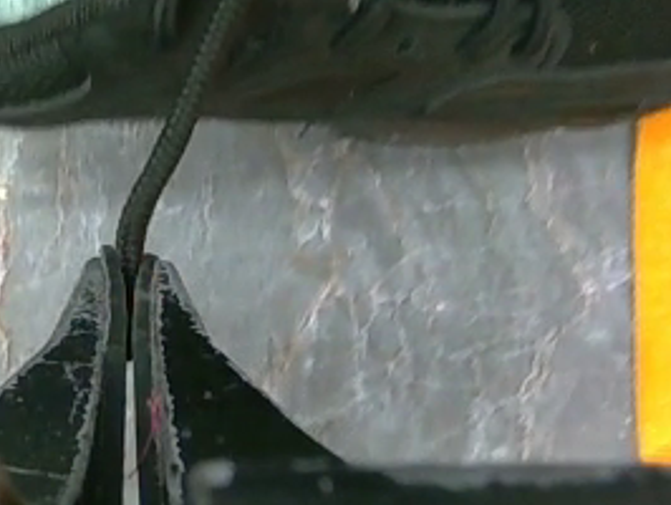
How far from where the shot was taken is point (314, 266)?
0.270m

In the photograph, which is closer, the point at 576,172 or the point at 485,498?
the point at 485,498

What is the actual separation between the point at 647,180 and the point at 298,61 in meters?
0.155

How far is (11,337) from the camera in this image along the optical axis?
0.253m

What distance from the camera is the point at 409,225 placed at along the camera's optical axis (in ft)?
0.898

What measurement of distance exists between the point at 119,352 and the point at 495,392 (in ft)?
0.645

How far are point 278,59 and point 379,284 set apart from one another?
127 mm

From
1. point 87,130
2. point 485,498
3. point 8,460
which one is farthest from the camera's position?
point 87,130

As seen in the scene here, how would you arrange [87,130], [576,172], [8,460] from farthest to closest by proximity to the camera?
[576,172], [87,130], [8,460]

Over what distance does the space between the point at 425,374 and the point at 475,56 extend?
0.397 feet

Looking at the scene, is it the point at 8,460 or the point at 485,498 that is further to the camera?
the point at 8,460

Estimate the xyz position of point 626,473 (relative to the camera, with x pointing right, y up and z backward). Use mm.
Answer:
(10, -8, -38)

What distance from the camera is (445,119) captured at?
0.216 metres

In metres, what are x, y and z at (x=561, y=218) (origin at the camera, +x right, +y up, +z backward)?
(0.060, 0.010, -0.284)

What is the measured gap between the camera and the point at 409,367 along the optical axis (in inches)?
11.12

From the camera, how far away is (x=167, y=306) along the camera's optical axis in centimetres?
12.3

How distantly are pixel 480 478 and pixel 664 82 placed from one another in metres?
0.197

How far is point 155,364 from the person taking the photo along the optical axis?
4.05 inches

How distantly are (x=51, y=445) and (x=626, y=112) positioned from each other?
181mm

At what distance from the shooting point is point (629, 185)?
0.287 metres

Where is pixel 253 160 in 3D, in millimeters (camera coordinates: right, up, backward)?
(-22, 24, -259)

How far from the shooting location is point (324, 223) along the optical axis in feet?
0.878
